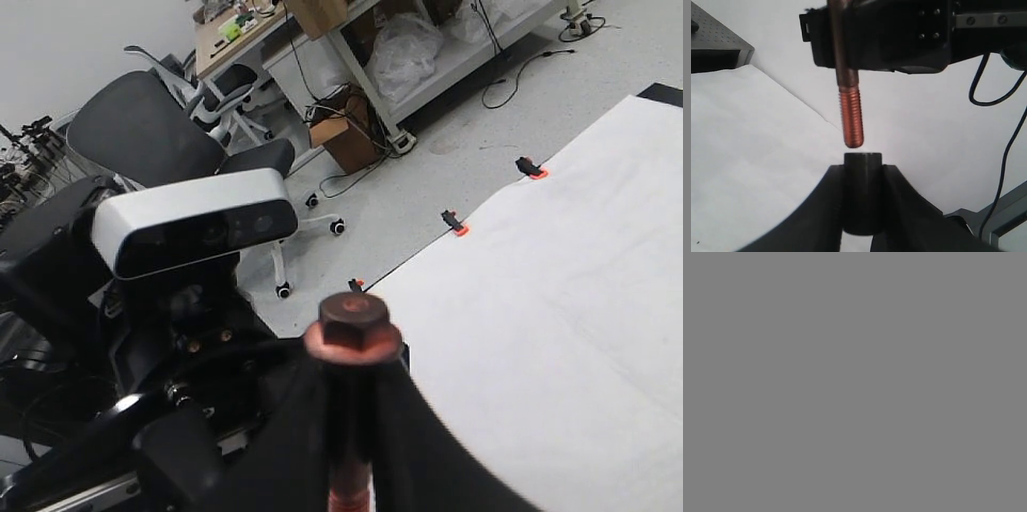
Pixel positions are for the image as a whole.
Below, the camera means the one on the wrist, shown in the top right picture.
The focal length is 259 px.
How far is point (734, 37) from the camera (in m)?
0.856
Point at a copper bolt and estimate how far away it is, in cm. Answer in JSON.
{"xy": [849, 112], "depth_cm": 11.0}
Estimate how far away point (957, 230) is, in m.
0.068
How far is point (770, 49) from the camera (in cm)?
85.2
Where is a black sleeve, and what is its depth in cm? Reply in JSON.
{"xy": [862, 210], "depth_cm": 10.5}
